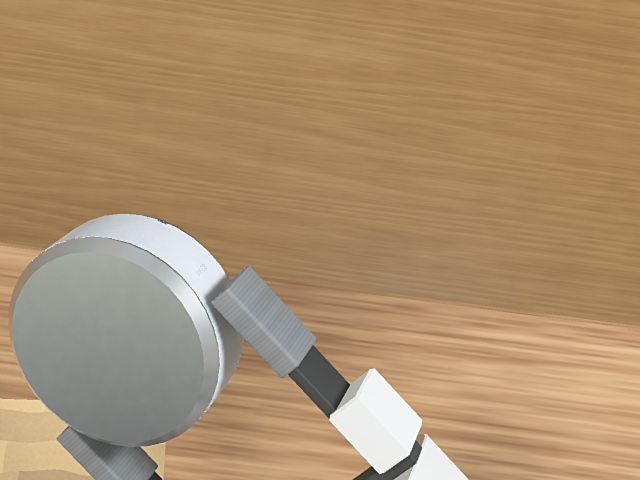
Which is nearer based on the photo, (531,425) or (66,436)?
(66,436)

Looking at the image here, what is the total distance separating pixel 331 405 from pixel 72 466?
0.172 metres

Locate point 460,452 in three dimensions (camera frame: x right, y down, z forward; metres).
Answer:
(0.066, 0.100, 0.536)

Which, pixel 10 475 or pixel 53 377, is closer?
pixel 53 377

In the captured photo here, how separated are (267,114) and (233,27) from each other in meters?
0.127

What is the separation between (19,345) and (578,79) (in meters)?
1.219

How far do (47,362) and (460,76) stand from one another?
1.162 m

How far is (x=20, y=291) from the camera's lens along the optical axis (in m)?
0.421

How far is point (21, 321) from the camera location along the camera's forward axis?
425mm

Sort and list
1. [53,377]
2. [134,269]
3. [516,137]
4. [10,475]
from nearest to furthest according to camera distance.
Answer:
[134,269], [53,377], [10,475], [516,137]

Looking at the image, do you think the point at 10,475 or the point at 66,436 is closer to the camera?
the point at 66,436

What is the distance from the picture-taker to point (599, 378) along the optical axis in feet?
1.784

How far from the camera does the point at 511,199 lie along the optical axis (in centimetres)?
150.1

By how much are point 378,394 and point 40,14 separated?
1.213 m

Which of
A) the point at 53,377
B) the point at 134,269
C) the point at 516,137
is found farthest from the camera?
the point at 516,137

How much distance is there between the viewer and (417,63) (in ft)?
4.994

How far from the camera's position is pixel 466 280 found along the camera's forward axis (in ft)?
4.864

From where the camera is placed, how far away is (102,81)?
4.915 ft

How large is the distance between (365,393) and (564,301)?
1118 millimetres

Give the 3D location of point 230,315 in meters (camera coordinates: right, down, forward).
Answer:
(-0.032, 0.027, 0.405)

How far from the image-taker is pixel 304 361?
16.28 inches

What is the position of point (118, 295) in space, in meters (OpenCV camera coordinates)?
(-0.072, 0.020, 0.409)

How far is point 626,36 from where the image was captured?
1542 millimetres
